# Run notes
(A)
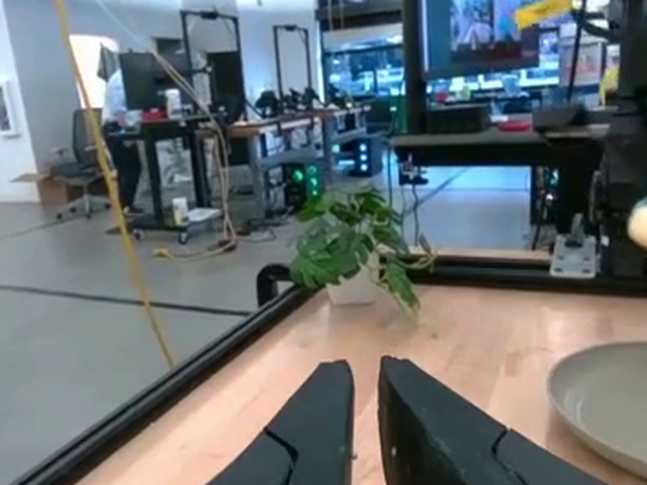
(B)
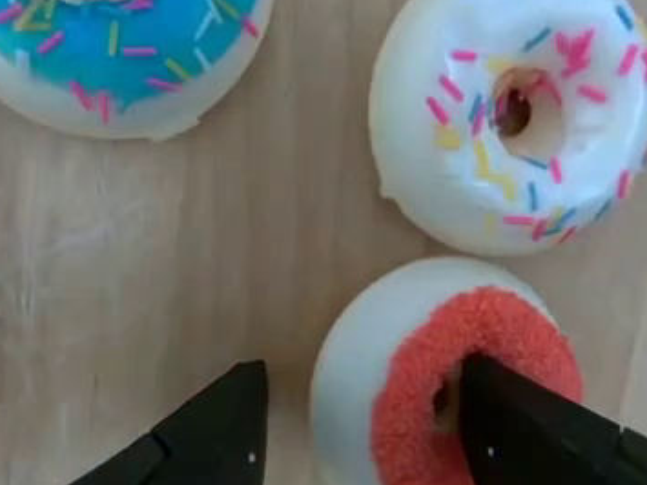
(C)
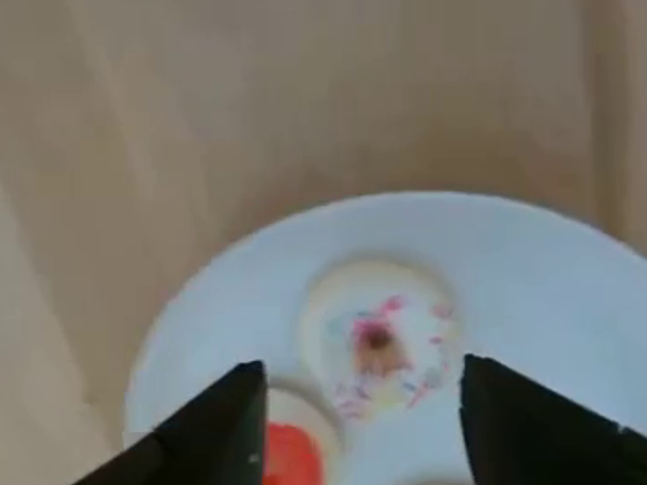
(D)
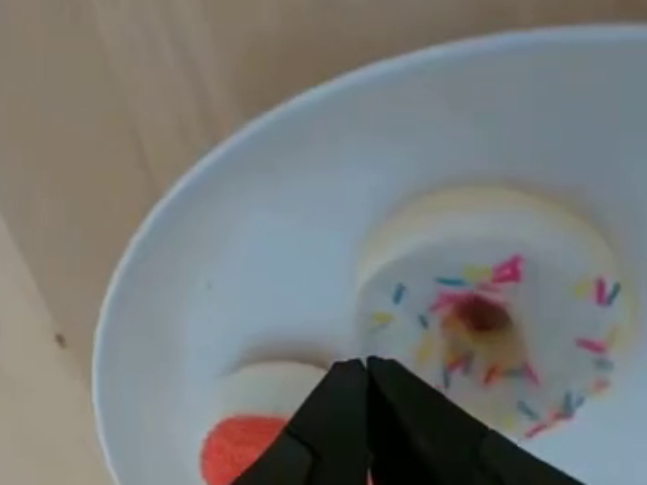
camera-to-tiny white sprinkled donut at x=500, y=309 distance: 0.12 m
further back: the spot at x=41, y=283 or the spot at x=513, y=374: The spot at x=41, y=283
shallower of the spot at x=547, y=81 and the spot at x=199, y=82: The spot at x=547, y=81
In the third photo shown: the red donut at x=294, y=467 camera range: 0.22 m
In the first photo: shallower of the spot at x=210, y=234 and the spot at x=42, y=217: The spot at x=210, y=234
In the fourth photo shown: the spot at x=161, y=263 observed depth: 0.14 m
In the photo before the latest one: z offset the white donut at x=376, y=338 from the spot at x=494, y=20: 0.03 m
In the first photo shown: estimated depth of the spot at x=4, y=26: 4.98 m
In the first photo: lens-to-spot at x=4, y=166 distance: 5.24 m
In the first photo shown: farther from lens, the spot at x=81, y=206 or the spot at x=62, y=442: The spot at x=81, y=206
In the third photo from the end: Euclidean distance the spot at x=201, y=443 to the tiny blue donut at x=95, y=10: 0.06 m
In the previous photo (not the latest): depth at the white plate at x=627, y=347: 0.20 m
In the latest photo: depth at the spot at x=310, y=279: 0.13 m
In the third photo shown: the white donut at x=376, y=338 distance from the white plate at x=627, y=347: 0.08 m
